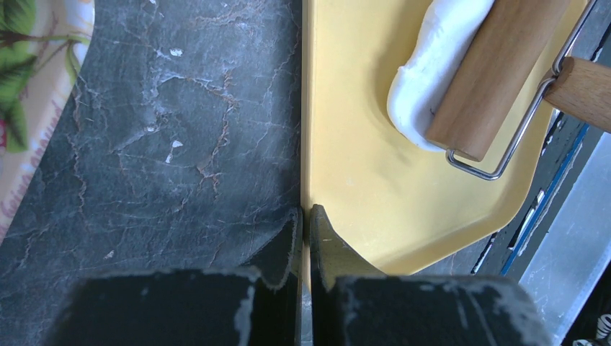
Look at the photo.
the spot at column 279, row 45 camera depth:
12 centimeters
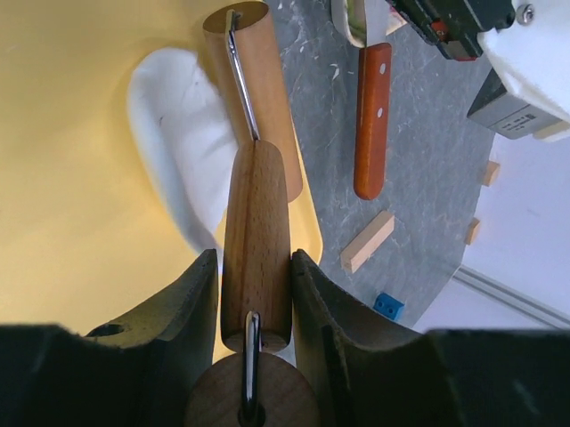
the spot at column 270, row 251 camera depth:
13 centimeters
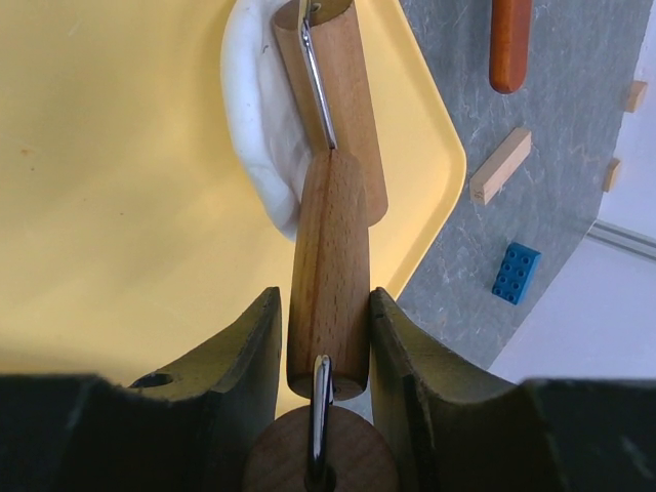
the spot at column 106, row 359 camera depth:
19 centimeters
